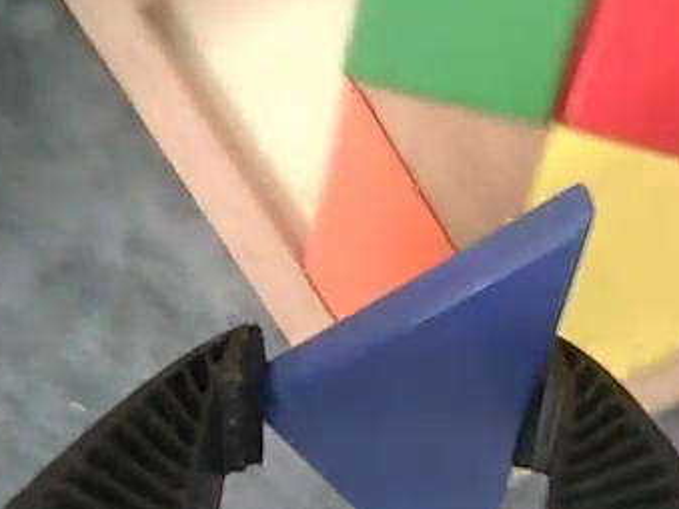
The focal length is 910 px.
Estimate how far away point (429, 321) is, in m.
0.11
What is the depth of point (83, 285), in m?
0.18
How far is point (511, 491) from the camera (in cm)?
19.0
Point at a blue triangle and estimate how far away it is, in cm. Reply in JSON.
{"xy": [405, 399], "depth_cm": 12.0}
